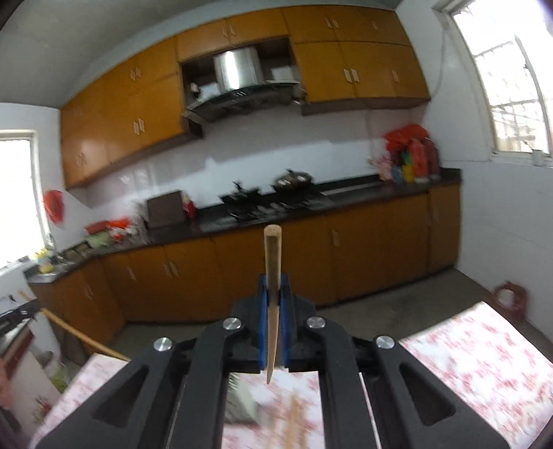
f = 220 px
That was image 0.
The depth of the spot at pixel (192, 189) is 1.89 m.
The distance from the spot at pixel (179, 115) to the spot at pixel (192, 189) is 0.70 m.
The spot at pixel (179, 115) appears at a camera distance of 1.40 m.
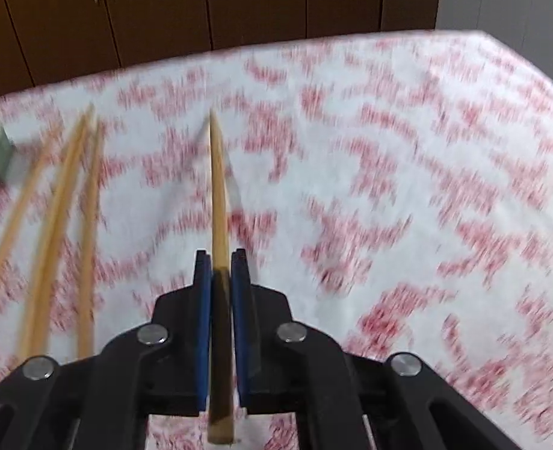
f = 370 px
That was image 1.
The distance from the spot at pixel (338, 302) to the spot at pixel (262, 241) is 0.06 m.
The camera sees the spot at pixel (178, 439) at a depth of 0.14 m.
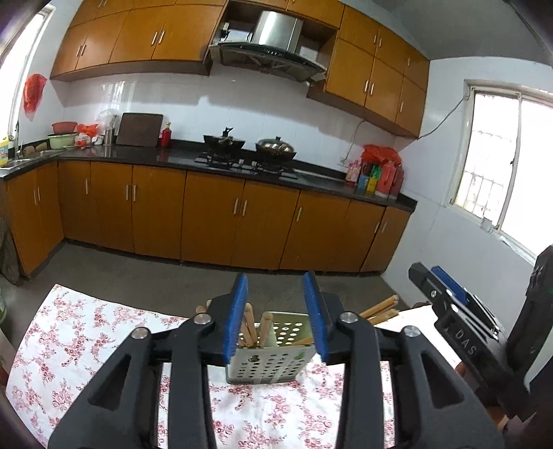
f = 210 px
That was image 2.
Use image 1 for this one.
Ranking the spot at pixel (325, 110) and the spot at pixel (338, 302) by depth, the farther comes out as the spot at pixel (325, 110).
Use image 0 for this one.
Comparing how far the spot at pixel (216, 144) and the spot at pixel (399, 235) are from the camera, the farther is the spot at pixel (216, 144).
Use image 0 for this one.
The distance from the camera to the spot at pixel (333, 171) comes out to 1.84 m.
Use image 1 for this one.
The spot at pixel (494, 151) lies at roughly 0.27 m from the camera.
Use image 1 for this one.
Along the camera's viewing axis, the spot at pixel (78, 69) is 1.18 m out.
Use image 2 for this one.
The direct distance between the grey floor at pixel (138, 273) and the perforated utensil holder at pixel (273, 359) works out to 1.37 m.
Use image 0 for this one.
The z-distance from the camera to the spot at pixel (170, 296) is 1.51 m.
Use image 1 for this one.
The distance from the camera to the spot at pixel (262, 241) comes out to 0.21 m.
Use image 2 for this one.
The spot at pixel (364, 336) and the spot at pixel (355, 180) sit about 2.08 m from each other.
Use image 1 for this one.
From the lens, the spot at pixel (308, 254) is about 0.21 m away.
